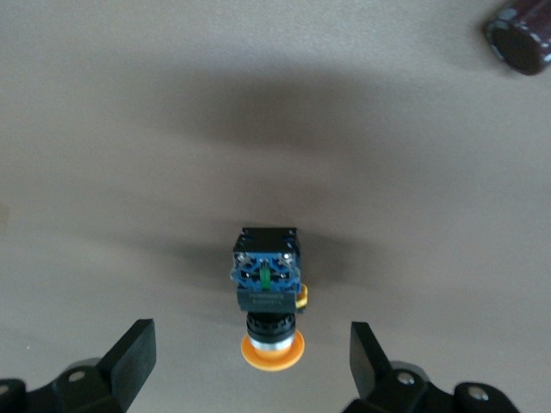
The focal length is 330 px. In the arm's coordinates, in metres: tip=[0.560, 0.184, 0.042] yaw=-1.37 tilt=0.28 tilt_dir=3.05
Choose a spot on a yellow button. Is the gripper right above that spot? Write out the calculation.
Yellow button: at (269, 297)
Spot straight below the gripper: (260, 304)
Gap right in the picture ≈ 0.005 m
Gap up in the picture ≈ 0.004 m
Picture right, in the arm's axes = (cos(yaw), sin(yaw)) = (cos(-1.37), sin(-1.37)) = (0.199, -0.980)
Picture up, in the arm's axes = (-sin(yaw), cos(yaw)) = (0.980, 0.199)
Move = gap right · picture right + gap up · picture up = 0.005 · (0.199, -0.980) + 0.004 · (0.980, 0.199) = (0.005, -0.004) m
Target = tip + move = (0.560, 0.184) + (0.005, -0.004) = (0.565, 0.180) m
Length of the move = √(0.005² + (-0.004)²) = 0.006 m
Lined up (within 0.02 m)? 0.006 < 0.02, so yes
